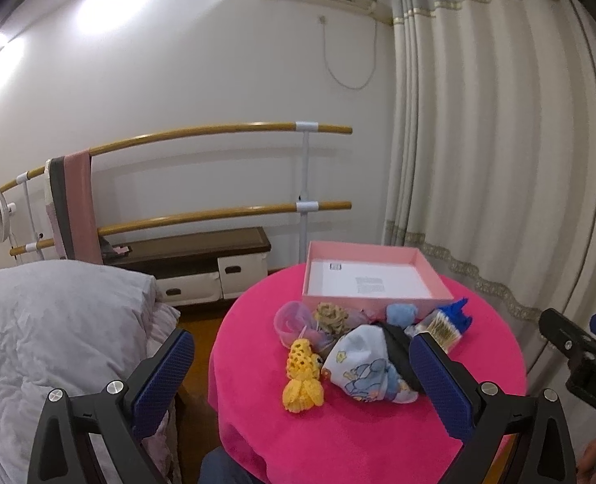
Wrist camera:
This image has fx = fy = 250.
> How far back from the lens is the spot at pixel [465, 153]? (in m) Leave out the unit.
1.11
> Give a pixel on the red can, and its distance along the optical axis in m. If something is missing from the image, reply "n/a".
n/a
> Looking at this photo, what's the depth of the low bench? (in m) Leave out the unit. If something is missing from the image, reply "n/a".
1.53
